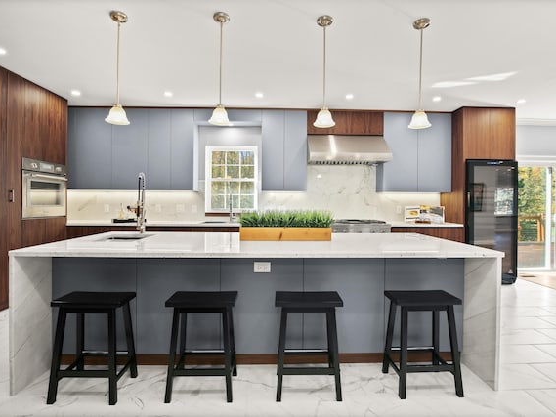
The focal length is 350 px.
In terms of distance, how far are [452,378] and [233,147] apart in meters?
4.02

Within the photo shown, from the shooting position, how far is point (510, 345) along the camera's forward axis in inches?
112

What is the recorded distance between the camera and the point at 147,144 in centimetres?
487

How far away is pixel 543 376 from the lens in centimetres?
232

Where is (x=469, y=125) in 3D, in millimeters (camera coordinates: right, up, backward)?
(2658, 1153, -4747)

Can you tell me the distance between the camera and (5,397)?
6.70 feet

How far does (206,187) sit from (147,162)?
90cm

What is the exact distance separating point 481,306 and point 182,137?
13.5ft

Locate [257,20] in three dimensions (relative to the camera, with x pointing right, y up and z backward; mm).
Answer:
(-156, 1431, -2636)

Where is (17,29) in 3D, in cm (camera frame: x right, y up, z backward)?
(-210, 144, -282)

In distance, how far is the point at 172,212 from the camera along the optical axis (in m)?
5.23

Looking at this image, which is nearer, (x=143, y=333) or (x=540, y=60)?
(x=143, y=333)

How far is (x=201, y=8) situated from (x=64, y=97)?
3044mm

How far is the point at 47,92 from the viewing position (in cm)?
432

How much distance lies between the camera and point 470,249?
7.11 feet

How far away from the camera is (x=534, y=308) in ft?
12.5

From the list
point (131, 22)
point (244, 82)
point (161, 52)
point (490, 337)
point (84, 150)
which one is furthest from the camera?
point (84, 150)

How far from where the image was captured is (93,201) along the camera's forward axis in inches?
205

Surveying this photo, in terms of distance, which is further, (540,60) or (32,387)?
(540,60)

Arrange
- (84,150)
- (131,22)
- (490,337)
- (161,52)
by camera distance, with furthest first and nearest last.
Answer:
(84,150) → (161,52) → (131,22) → (490,337)

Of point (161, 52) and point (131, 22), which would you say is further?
point (161, 52)

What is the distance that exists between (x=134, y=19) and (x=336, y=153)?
9.40ft

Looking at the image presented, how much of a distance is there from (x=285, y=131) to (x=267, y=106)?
1.38 ft
